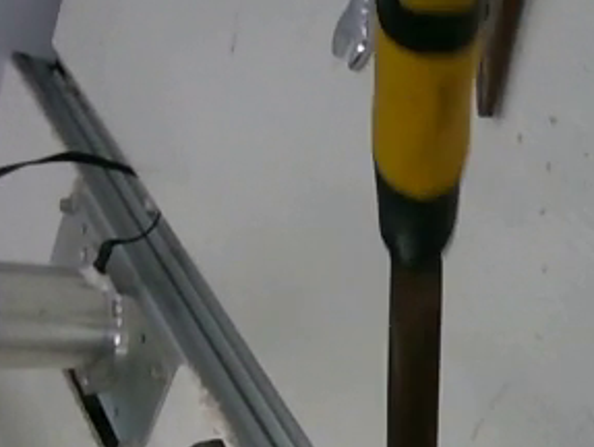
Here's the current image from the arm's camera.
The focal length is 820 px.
Depth-wise, pixel column 261, row 307 exceeds pixel column 474, row 247 by 4.4 in.
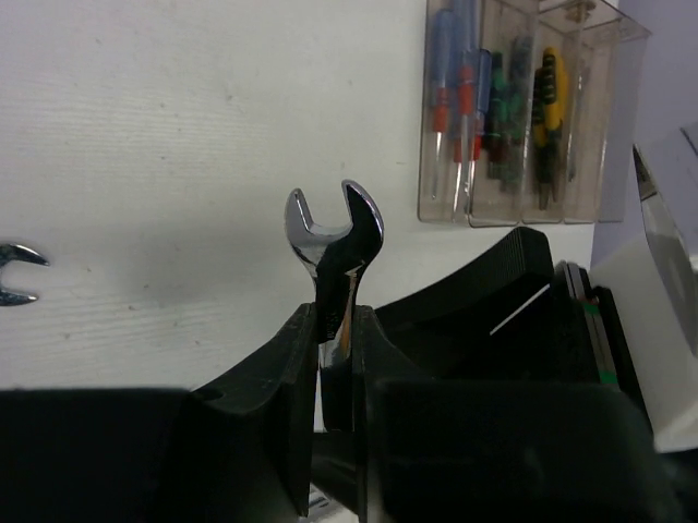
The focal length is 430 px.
Depth-wise, pixel column 574, row 158 exceeds pixel column 541, row 331 by 15.7 in.
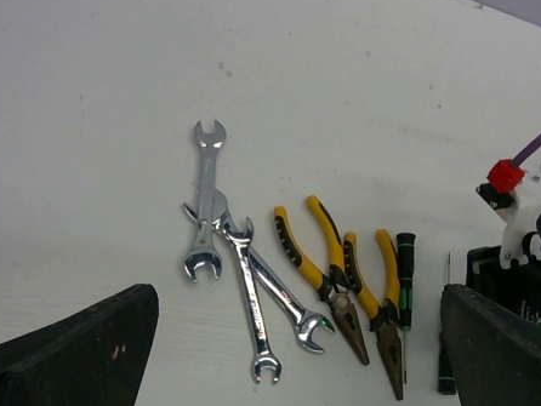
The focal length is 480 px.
Depth-wise, pixel column 487, row 99 exceeds pixel column 331, row 165 by 4.4 in.
